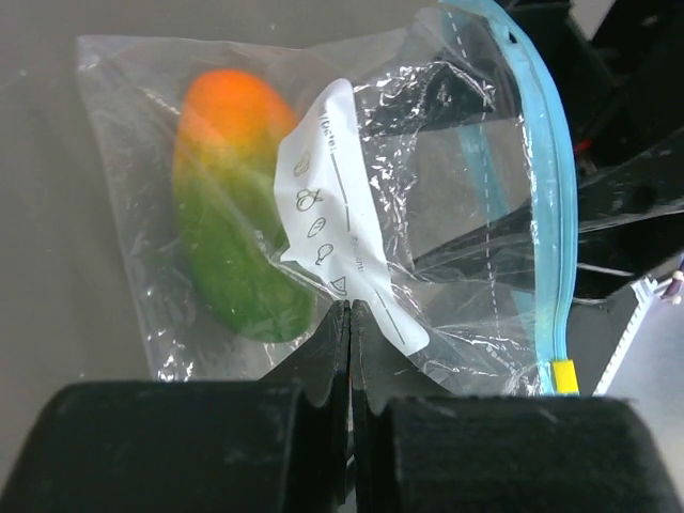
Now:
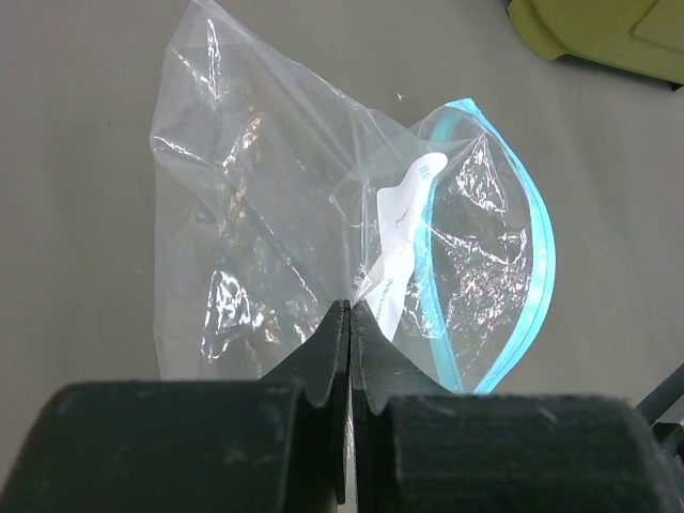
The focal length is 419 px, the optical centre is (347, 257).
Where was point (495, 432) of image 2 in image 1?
on the gripper
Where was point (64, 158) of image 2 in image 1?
out of view
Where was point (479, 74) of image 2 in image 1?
out of view
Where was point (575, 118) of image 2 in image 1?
out of view
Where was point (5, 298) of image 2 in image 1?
out of view
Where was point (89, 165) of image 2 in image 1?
out of view
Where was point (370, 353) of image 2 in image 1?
on the gripper
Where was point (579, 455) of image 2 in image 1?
on the gripper
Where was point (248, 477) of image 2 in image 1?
on the gripper
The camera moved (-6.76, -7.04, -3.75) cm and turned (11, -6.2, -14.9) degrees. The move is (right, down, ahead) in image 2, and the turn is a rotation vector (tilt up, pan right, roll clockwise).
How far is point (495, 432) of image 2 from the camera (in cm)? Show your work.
Match in image 1: it moves with the camera, so can't triangulate
Depth: about 3.2 cm
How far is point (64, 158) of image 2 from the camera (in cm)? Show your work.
Match in image 1: out of view, so can't triangulate
Depth: about 19.9 cm
